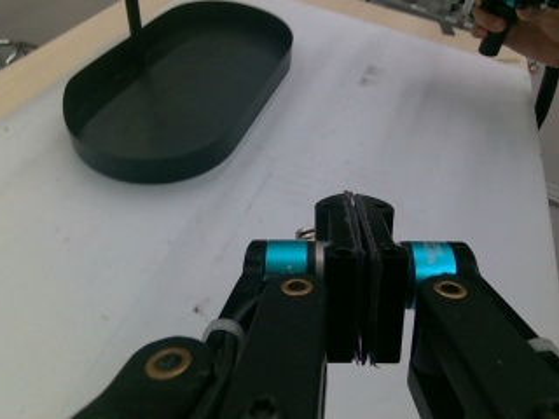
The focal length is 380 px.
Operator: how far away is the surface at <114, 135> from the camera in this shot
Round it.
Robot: 14 in
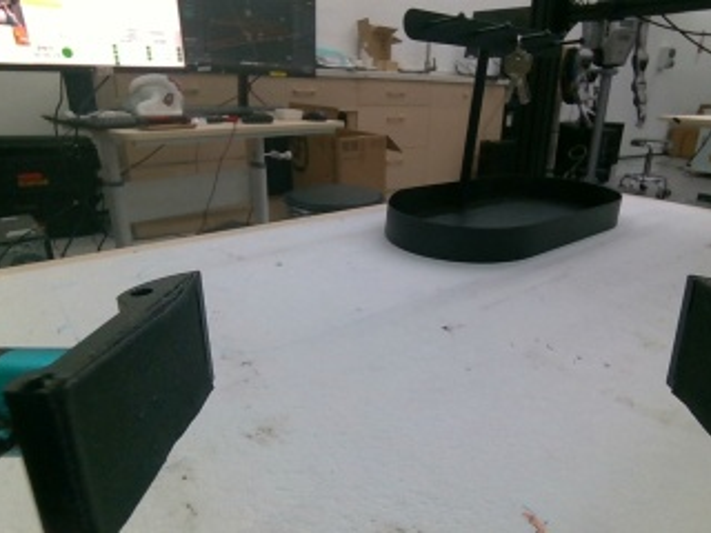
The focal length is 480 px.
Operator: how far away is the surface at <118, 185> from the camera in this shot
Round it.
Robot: 67 in
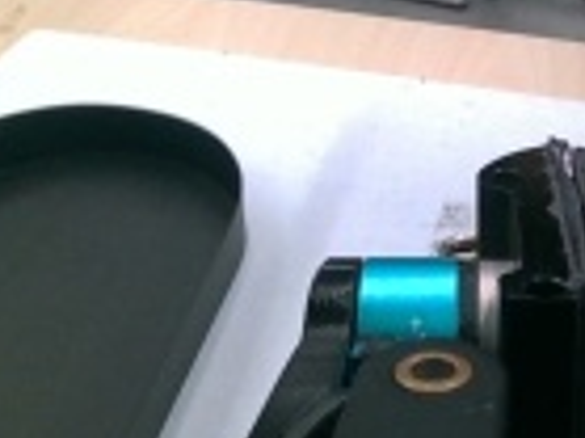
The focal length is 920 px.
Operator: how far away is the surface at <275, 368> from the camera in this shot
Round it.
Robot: 15 in
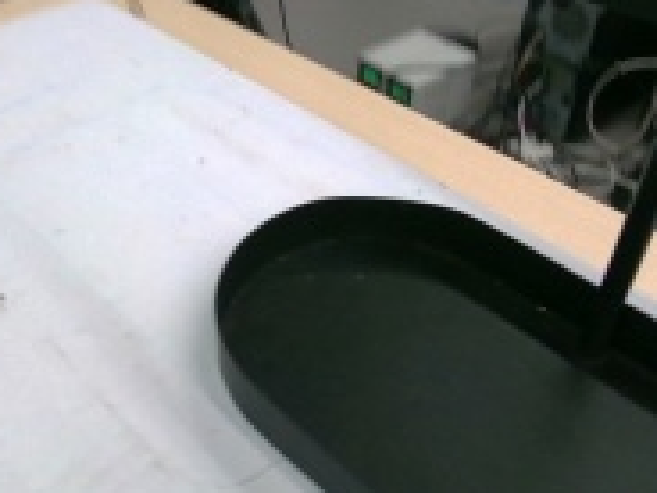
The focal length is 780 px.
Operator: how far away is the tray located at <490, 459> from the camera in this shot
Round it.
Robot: 13 in
